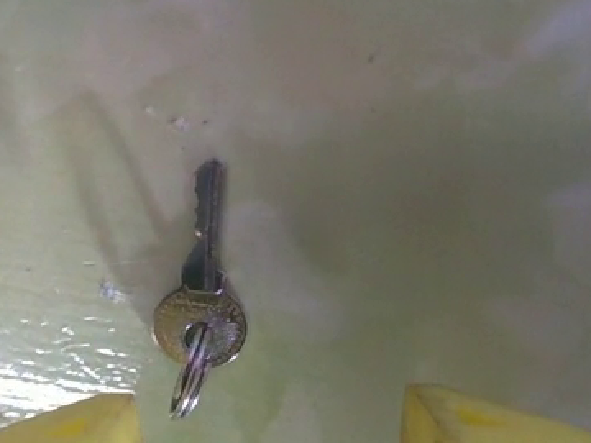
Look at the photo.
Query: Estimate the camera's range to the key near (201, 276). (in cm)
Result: 10.8 centimetres
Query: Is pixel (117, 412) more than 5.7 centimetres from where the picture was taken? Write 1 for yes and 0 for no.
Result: 1
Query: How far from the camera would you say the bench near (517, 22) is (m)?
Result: 0.098 metres
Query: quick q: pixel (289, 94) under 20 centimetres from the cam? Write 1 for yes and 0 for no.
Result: 1
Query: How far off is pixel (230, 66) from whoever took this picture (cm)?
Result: 10.4 centimetres
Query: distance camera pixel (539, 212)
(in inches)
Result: 4.0 inches
